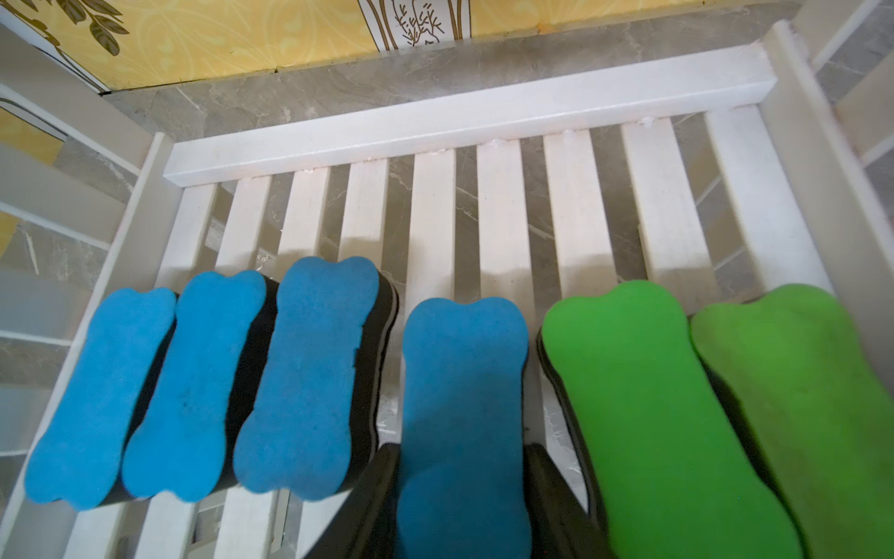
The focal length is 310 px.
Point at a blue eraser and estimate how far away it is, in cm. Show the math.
Position in the image: (461, 484)
Endpoints: (403, 428), (522, 428)
Size in the image = 522 - 403 = 119 px
Actual size ≈ 3.3 cm
Depth = focal length · actual size / size in the image = 310 · 3.3 / 119 = 8.6 cm
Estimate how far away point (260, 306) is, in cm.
11.4
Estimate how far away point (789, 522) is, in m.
0.069
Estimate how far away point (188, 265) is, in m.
0.151
